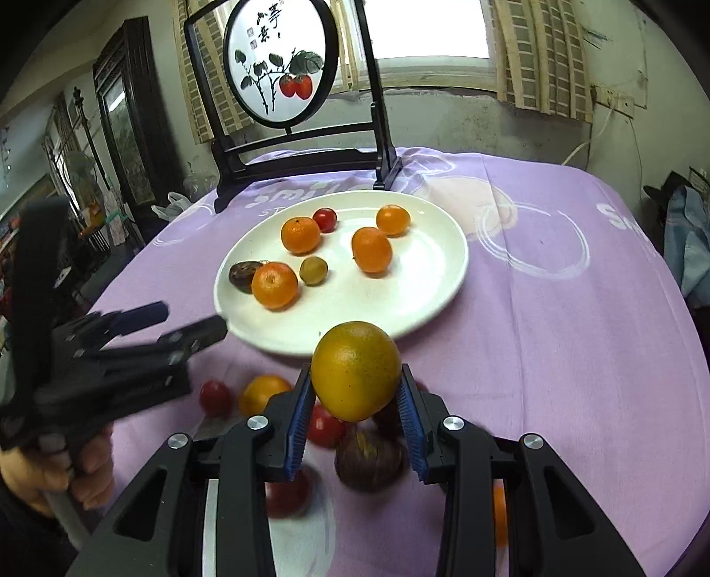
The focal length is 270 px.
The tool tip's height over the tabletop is 6 cm.
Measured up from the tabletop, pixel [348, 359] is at 10 cm.
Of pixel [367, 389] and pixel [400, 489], pixel [400, 489] is lower.
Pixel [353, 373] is 9 cm above the tabletop.
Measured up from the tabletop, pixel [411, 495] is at 0 cm.
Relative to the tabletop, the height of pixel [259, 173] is 3 cm.
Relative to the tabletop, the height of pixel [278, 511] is 3 cm.
